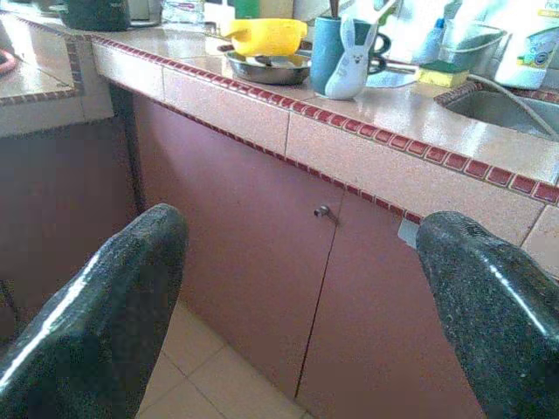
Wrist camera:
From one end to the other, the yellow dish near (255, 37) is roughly 11 cm.
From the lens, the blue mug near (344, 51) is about 43 cm away.
